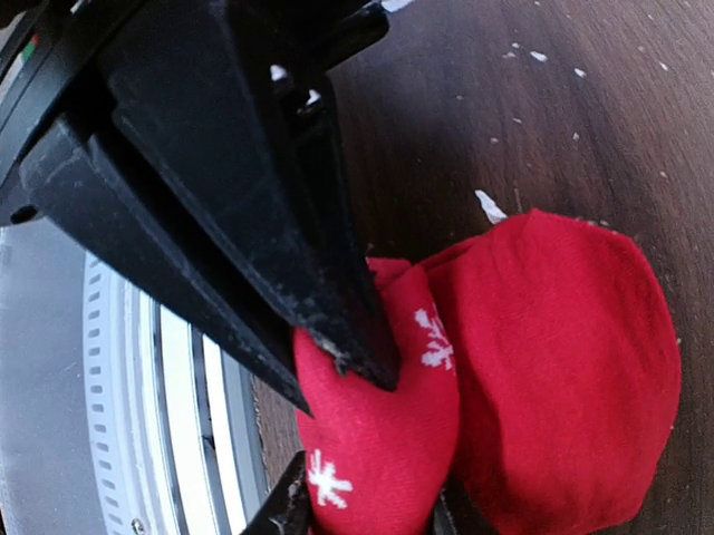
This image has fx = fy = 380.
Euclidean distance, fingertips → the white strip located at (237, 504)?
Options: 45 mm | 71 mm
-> 71 mm
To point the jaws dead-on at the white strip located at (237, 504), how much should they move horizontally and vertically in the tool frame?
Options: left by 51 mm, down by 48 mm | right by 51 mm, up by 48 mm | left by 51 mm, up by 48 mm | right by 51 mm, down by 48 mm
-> left by 51 mm, down by 48 mm
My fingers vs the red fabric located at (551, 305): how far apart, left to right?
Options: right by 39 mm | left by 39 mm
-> right by 39 mm
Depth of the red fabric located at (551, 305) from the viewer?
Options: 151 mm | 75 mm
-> 75 mm
